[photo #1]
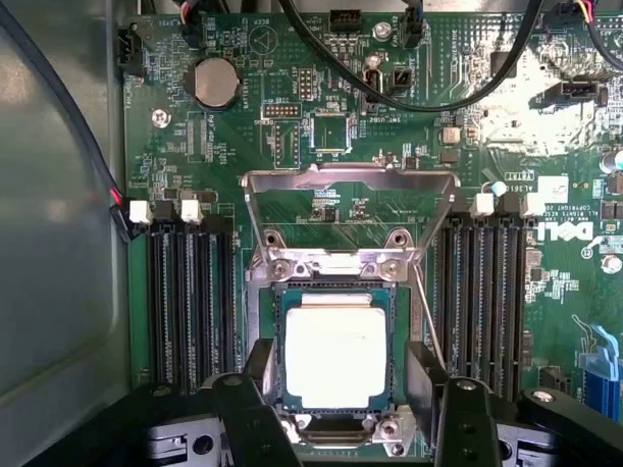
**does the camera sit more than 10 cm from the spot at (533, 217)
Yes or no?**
Yes.

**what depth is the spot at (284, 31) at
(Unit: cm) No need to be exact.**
17

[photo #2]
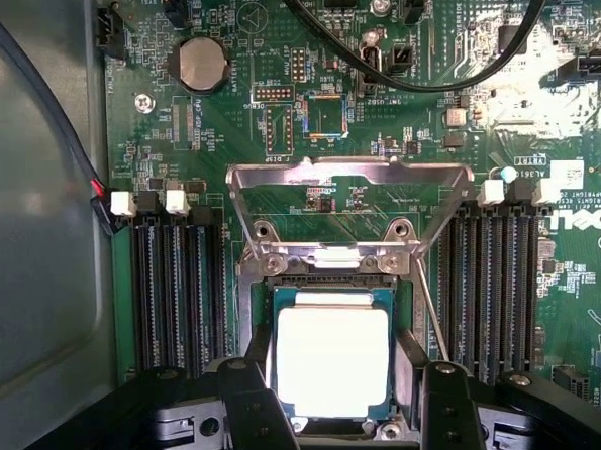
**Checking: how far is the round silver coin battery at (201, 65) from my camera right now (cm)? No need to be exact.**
16

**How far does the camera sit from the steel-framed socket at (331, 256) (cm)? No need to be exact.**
15

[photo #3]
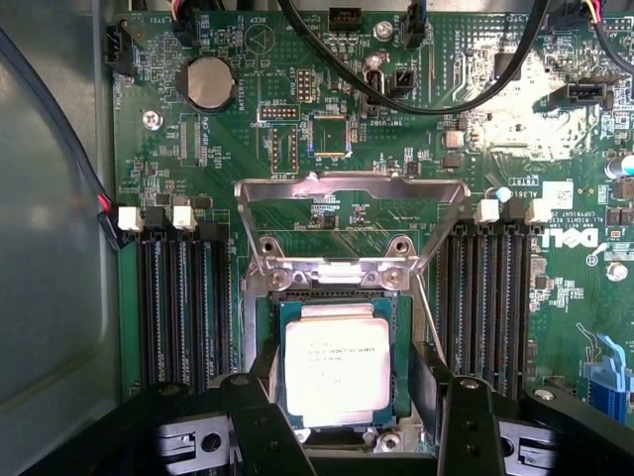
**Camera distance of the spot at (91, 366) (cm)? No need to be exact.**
15

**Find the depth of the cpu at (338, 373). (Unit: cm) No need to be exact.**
16

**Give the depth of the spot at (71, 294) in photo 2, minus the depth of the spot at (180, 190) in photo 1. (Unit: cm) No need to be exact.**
-3

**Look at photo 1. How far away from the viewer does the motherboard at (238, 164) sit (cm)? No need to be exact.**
17

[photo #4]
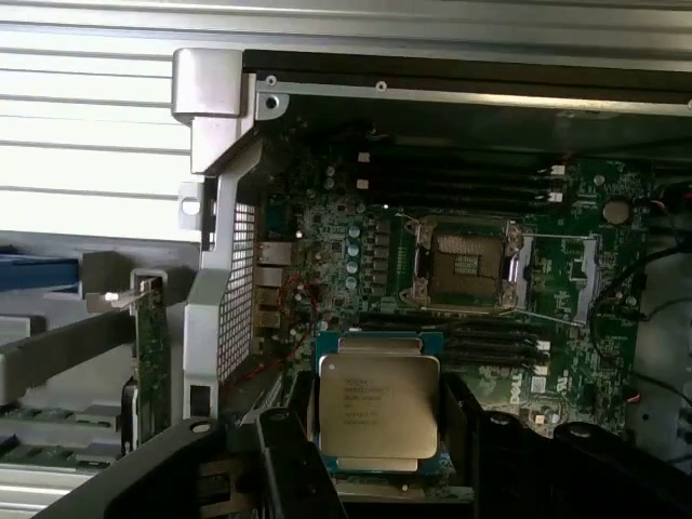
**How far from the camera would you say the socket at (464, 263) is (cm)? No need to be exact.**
35

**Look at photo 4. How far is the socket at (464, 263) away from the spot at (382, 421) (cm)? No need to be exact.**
23

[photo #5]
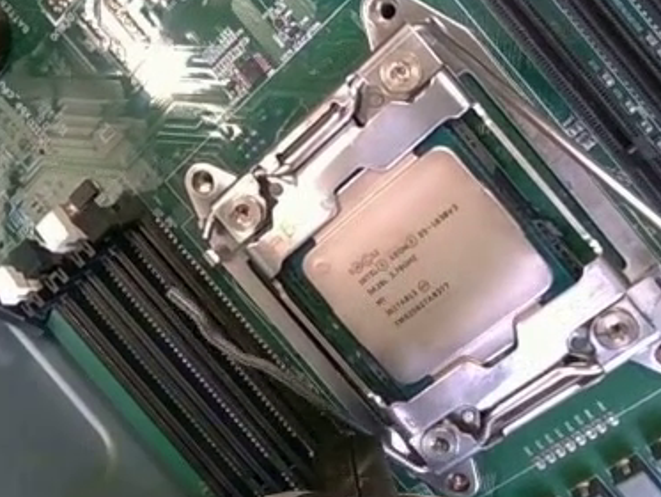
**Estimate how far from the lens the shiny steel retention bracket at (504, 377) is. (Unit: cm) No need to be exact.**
16

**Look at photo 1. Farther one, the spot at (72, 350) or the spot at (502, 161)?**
spot at (502, 161)

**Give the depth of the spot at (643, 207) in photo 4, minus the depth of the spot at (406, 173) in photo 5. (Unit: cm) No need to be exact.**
19

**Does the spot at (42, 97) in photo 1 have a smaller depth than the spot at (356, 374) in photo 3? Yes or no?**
Yes.

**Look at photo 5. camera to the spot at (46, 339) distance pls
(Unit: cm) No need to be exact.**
18

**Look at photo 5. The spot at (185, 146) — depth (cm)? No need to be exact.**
17

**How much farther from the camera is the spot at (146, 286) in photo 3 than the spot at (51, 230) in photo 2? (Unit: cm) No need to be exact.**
3

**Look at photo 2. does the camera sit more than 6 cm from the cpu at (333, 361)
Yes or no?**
Yes.

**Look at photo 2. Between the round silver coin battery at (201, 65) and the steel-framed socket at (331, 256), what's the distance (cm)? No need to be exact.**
9

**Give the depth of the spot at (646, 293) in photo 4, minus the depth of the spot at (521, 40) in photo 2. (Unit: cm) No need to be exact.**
21

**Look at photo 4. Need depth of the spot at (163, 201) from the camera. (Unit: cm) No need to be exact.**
37

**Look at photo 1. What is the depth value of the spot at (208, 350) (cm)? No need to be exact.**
18

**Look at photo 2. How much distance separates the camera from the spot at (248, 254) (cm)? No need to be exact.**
16

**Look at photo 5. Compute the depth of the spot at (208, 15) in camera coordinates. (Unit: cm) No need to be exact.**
16

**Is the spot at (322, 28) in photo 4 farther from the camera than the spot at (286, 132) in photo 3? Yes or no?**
Yes.

